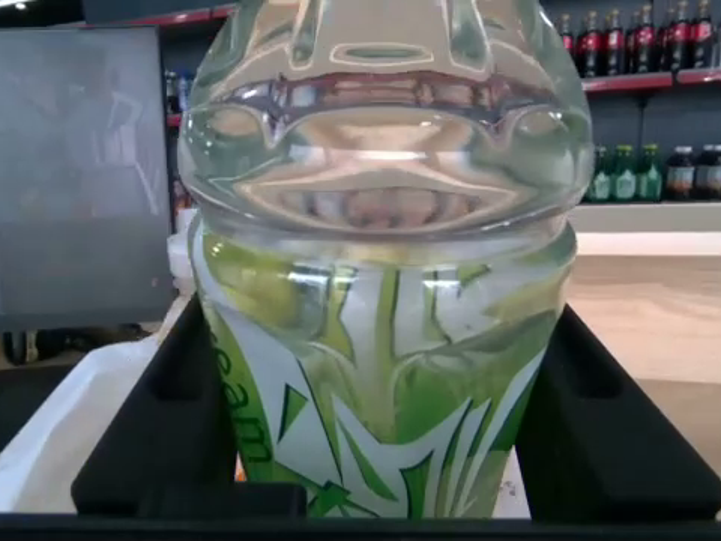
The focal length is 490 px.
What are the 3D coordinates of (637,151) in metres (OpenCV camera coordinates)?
(0.935, -0.405, 1.710)

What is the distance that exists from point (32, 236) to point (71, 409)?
0.949ft

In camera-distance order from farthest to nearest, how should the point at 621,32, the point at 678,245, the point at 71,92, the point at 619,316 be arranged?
the point at 621,32 > the point at 619,316 > the point at 71,92 > the point at 678,245

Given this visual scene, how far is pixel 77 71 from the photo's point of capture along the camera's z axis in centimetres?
43.9

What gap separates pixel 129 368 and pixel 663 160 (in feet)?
6.25

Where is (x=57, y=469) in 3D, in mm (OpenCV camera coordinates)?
(-146, 96, 228)

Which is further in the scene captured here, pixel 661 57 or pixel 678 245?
pixel 661 57

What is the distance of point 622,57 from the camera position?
1.59m

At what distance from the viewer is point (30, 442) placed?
0.708 ft

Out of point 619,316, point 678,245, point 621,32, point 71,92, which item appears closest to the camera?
point 678,245

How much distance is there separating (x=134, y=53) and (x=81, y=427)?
34.9cm

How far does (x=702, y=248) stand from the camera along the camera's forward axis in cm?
37.9

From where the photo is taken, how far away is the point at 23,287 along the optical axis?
44.8 cm

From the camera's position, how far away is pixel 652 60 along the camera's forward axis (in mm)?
1568

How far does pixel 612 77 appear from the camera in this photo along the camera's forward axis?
159.9cm

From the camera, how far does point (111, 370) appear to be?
0.26m

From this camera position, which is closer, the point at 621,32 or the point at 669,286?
the point at 669,286

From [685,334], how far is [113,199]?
1.877 feet

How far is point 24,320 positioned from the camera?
450 mm

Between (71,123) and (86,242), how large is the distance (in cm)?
11.2

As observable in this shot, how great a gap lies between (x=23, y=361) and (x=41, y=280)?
20.9 cm

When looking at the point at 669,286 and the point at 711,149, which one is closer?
the point at 669,286

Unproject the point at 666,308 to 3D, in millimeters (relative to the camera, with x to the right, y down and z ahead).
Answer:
(299, 38, 498)
